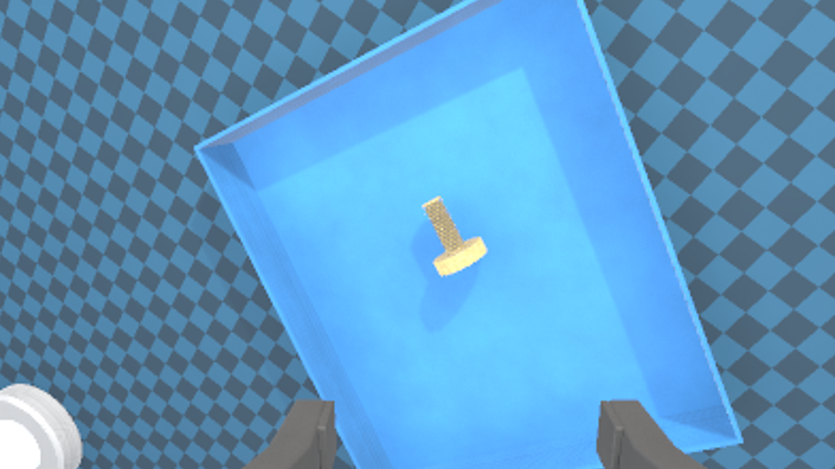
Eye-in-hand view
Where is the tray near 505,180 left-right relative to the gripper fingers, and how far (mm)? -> right 28 mm
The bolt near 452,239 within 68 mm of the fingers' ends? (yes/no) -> no
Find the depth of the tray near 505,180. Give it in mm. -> about 295 mm
